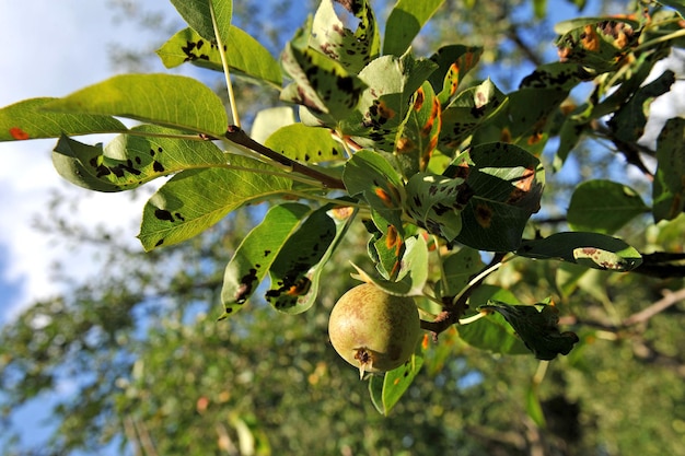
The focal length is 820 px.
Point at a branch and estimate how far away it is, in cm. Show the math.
Pixel: (280, 159)
Edges: (227, 131), (344, 189)
Size in the image = √((344 − 227)² + (189 − 131)²) = 131 px
Physical size ≈ 5.1 cm
Distance = focal length × physical size / size in the image = 820 × 5.1 / 131 = 31.9 cm
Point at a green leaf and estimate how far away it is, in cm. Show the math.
Pixel: (151, 103)
Edges: (44, 105), (223, 107)
Size in the image = √((223 − 44)² + (107 − 105)²) = 179 px
Physical size ≈ 6.2 cm
Distance = focal length × physical size / size in the image = 820 × 6.2 / 179 = 28.4 cm
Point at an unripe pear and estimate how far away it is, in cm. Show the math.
Pixel: (373, 328)
Edges: (331, 314), (415, 342)
Size in the image = √((415 − 331)² + (342 − 314)²) = 89 px
Physical size ≈ 3.5 cm
Distance = focal length × physical size / size in the image = 820 × 3.5 / 89 = 32.2 cm
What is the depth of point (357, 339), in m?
0.320
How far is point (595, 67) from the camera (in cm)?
39.0
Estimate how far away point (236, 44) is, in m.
0.381
